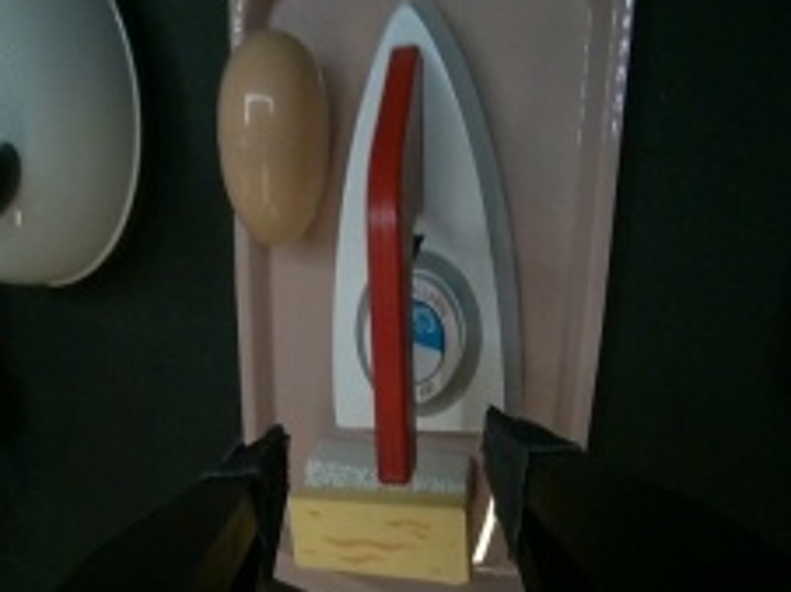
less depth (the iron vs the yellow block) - The iron
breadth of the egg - 0.04 m
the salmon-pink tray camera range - 0.20 m
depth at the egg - 0.20 m
